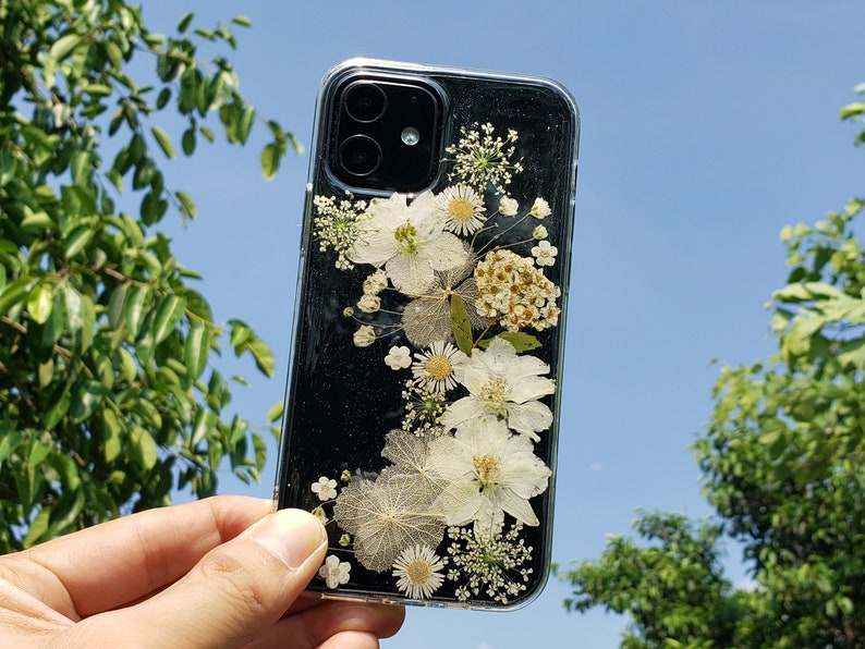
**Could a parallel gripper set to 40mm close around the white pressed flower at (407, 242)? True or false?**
true

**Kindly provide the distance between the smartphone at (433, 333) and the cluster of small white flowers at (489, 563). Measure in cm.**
Around 6.5cm, point to point.

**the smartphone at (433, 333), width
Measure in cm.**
roughly 7.5cm

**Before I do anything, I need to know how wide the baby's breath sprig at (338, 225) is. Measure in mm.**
I'd put it at 16mm.

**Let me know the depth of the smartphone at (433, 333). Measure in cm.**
Approximately 44.0cm.

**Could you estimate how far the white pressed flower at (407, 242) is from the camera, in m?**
The white pressed flower at (407, 242) sits about 0.446m away.

